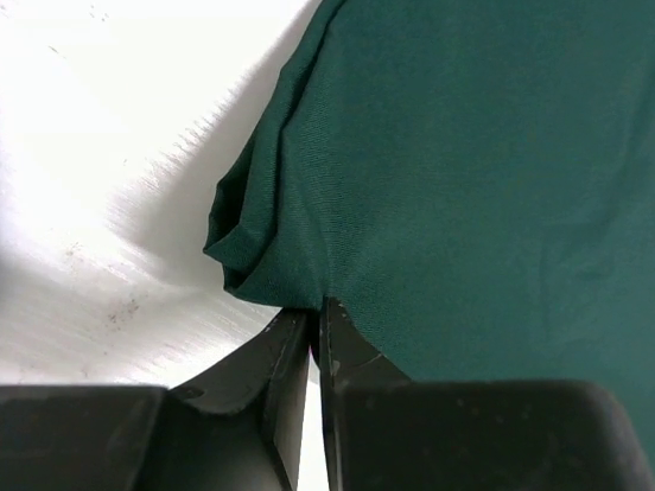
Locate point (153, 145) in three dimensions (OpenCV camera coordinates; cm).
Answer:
(-5.1, -2.9, 13.8)

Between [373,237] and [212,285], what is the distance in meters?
0.063

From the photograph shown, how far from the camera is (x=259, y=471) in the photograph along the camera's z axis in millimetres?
68

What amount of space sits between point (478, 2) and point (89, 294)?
18.2cm

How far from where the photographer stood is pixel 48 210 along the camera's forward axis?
0.126 m

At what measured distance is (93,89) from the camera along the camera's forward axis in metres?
0.128

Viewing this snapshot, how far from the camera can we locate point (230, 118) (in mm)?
149

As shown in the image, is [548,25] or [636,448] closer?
[636,448]

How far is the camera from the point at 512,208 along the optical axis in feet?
0.743

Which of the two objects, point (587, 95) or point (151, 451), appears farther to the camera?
point (587, 95)

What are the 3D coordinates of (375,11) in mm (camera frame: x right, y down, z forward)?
(17, -82, 163)

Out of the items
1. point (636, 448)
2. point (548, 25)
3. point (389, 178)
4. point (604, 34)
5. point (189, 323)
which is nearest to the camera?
point (636, 448)

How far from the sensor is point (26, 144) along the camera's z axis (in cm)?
12.2

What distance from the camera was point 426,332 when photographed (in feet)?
0.678

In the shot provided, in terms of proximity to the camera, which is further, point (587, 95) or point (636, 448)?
point (587, 95)

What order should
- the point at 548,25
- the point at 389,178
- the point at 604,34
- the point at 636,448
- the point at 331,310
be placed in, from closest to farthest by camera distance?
the point at 636,448 < the point at 331,310 < the point at 389,178 < the point at 548,25 < the point at 604,34

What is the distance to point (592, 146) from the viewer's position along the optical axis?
25.3 cm

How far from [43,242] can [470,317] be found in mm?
179

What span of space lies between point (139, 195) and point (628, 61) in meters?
0.270

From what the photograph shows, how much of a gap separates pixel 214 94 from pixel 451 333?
14.8 centimetres

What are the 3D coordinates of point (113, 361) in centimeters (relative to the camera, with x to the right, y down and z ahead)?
(-6.5, 3.5, 14.2)

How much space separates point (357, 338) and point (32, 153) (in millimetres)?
97

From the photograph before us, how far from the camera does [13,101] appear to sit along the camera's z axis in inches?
4.69
